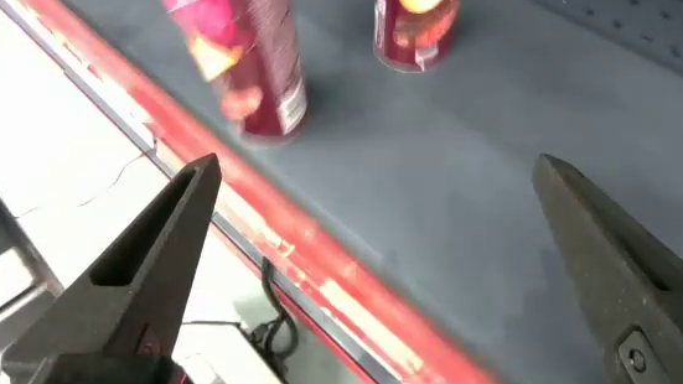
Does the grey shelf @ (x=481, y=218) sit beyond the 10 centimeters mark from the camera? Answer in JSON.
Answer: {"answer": true}
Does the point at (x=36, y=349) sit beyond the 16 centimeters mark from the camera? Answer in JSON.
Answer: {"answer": false}
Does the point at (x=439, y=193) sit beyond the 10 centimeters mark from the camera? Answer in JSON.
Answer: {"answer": true}
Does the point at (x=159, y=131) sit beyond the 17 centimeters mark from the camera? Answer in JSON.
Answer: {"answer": true}
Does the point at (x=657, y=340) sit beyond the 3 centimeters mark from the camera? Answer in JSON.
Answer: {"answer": true}
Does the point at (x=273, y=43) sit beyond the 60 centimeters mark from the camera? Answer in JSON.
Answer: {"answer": false}
